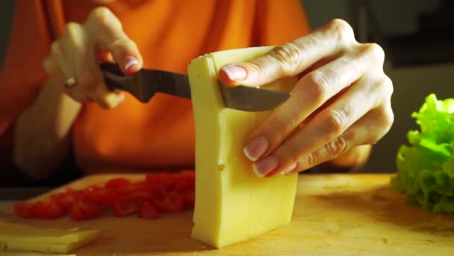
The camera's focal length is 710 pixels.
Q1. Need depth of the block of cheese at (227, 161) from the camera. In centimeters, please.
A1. About 46.1 centimeters.

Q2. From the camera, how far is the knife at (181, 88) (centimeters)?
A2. About 50.3 centimeters.

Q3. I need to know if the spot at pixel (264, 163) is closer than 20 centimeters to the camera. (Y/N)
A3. N.

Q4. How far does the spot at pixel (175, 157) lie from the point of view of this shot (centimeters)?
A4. About 72.9 centimeters.

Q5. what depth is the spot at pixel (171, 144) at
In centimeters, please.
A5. About 72.9 centimeters.

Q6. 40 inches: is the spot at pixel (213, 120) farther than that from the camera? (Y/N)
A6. N.

